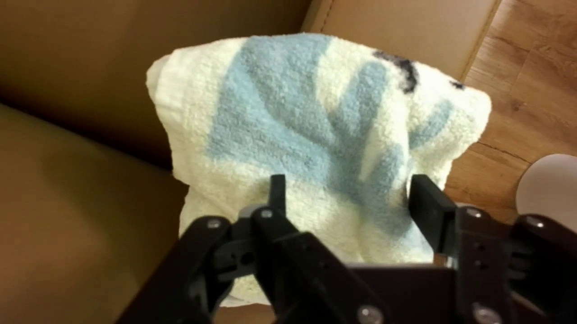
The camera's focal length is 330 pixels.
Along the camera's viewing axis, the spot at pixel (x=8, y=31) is 400 mm out.
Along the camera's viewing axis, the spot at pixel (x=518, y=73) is 900 mm out.
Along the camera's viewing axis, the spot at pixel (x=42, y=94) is 431 mm out.
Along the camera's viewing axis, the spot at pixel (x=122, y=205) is 298 mm out.
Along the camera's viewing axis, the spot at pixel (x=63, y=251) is 224 mm out.
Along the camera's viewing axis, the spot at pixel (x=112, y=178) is 340 mm out.
